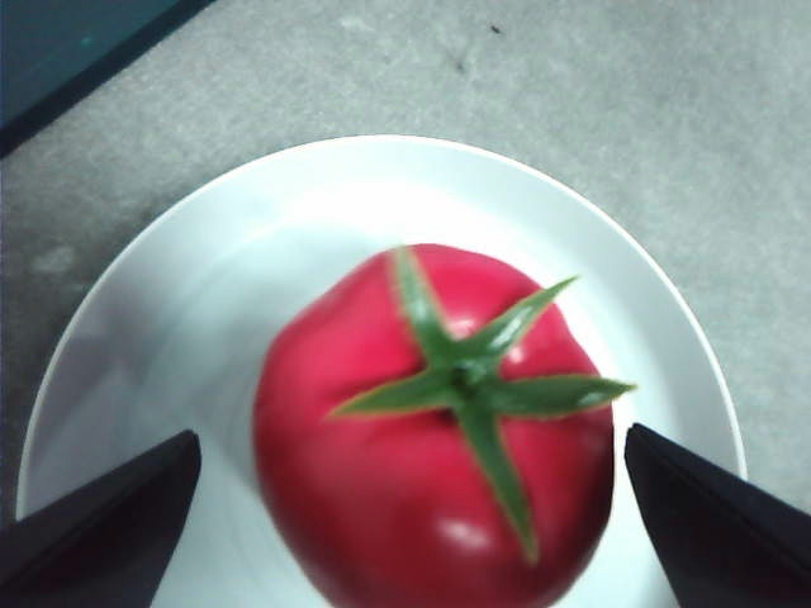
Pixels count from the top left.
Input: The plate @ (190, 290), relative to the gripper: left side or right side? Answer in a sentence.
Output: To line up with the plate @ (190, 290), the gripper must shift left.
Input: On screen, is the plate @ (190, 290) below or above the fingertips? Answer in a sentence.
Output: The plate @ (190, 290) appears above the fingertips in the frame.
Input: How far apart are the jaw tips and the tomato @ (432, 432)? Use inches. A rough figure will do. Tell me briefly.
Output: Straight-line range from the fingertips to the tomato @ (432, 432): 1 inch.
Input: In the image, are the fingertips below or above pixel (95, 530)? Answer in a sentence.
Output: In the image, the fingertips are above pixel (95, 530).
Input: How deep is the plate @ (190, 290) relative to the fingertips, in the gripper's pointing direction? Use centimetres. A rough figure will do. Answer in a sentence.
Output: The forward distance from the fingertips along the gripper's pointing direction to the plate @ (190, 290) is 5 centimetres.
